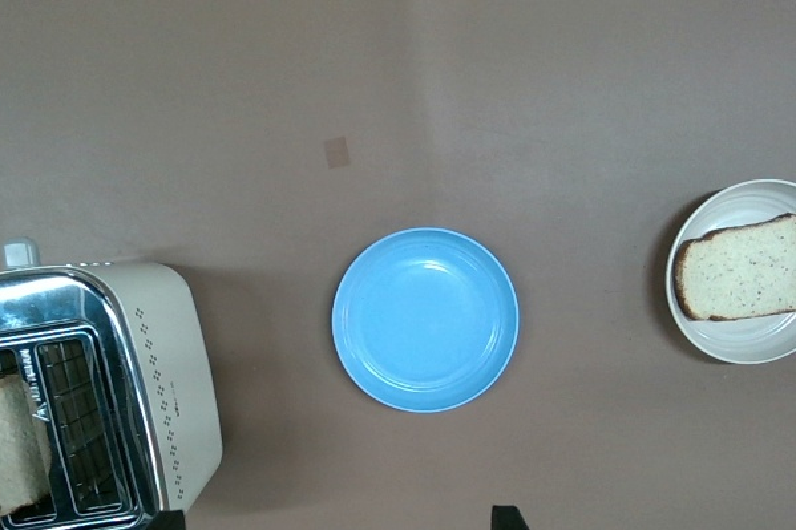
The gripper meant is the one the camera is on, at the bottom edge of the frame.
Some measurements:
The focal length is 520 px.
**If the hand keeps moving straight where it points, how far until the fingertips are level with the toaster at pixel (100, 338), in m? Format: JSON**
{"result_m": 0.223}

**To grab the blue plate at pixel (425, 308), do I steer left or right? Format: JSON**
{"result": "right"}

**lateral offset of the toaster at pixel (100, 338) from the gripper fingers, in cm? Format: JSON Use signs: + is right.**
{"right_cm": -19.6}

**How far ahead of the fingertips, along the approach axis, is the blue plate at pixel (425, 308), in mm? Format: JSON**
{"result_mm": 402}

